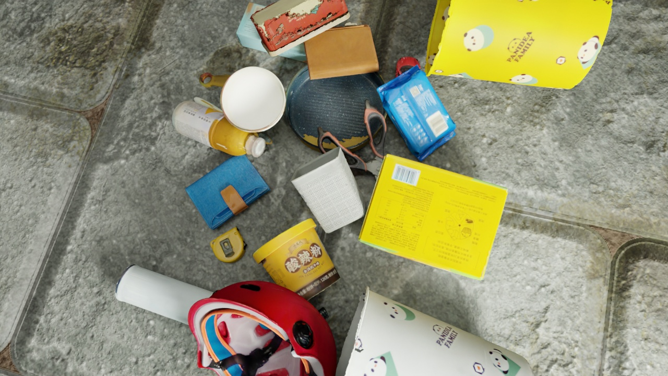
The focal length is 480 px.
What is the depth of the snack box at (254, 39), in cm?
96.4
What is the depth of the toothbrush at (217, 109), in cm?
94.1
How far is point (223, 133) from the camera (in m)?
0.86
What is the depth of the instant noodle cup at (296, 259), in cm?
81.0
